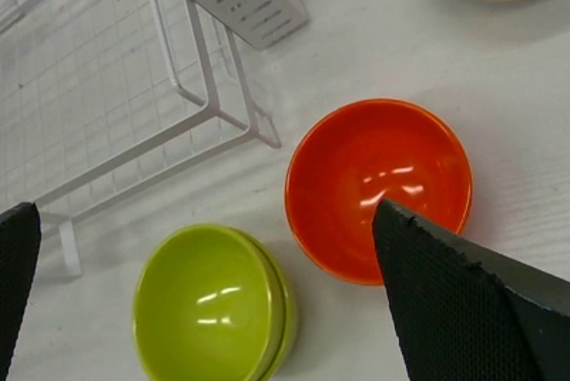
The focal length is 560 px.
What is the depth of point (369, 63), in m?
0.415
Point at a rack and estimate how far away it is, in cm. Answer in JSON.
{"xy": [60, 86], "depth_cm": 59.8}
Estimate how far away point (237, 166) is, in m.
0.451
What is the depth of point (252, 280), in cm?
38.3
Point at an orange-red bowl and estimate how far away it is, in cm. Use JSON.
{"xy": [376, 150], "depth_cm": 35.8}
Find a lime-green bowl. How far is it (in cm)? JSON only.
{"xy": [208, 316], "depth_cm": 39.5}
